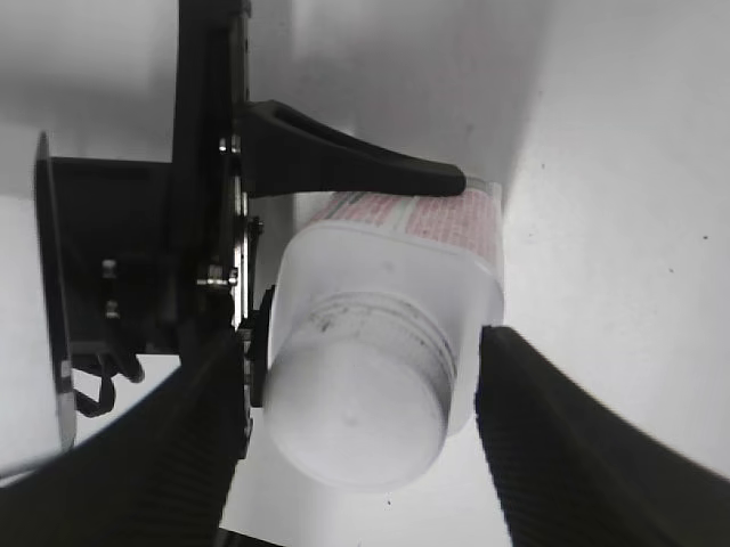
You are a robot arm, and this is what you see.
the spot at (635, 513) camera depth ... 0.06 meters.
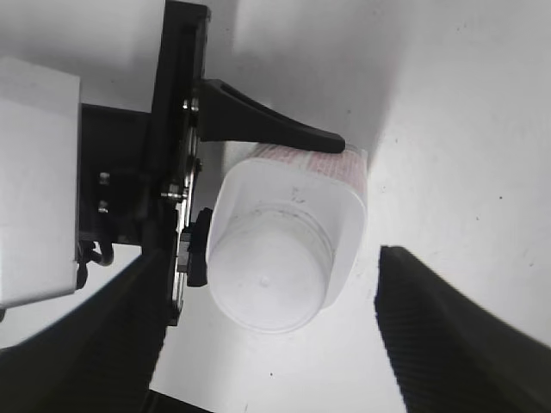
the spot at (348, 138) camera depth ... 0.23 meters.
